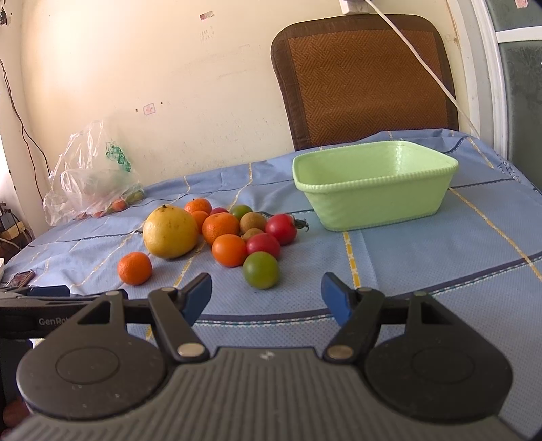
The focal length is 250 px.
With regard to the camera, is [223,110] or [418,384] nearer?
[418,384]

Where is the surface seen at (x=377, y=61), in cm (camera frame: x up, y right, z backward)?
(31.0, 22.5, -39.7)

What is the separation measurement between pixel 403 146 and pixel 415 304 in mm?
316

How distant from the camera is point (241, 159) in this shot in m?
0.563

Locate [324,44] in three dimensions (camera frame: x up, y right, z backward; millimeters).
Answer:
(331, 115, -394)

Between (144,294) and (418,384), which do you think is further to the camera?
(144,294)

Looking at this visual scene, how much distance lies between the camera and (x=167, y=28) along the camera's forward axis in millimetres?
435

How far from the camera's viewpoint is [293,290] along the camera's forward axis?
0.184 m

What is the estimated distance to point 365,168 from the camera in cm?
34.9

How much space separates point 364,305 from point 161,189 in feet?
1.986

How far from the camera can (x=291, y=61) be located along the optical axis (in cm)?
42.3

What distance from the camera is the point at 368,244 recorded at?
210 mm

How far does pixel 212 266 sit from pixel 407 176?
197mm

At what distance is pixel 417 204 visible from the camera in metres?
0.211

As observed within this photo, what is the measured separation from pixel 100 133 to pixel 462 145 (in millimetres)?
833

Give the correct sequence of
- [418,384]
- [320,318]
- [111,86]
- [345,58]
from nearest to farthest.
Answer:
[418,384]
[320,318]
[345,58]
[111,86]

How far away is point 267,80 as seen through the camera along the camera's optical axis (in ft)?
1.548
